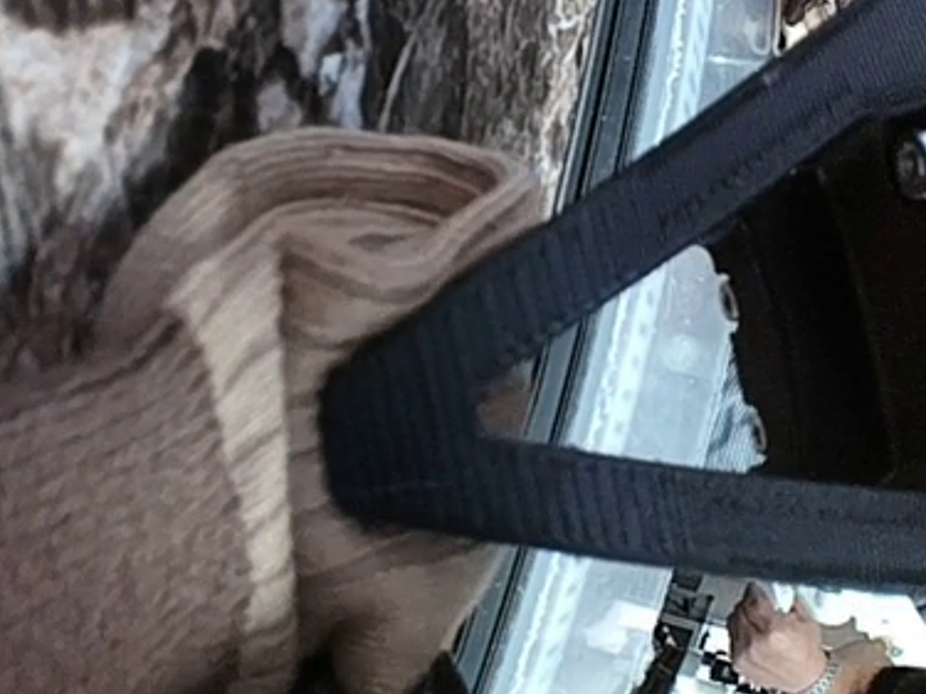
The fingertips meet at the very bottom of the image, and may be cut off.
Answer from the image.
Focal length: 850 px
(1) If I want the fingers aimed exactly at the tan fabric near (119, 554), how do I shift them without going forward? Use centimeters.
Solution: 2.1 to the left and 3.7 up
